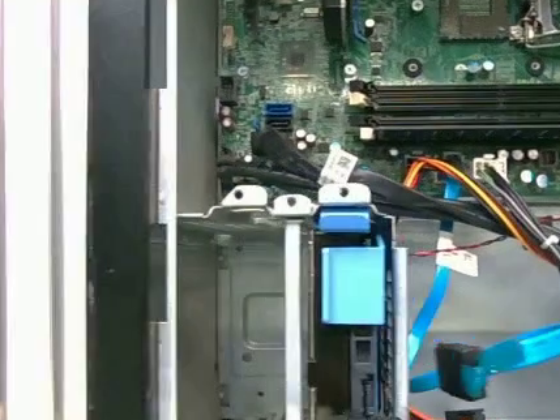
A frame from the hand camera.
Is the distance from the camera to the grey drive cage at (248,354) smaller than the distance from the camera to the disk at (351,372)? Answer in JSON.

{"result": false}

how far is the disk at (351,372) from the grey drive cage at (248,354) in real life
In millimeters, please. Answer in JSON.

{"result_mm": 163}

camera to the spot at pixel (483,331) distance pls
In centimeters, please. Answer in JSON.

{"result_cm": 32}

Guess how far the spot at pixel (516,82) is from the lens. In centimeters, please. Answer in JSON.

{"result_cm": 31}

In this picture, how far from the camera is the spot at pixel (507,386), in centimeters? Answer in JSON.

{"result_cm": 31}

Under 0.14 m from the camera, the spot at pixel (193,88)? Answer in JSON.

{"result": false}

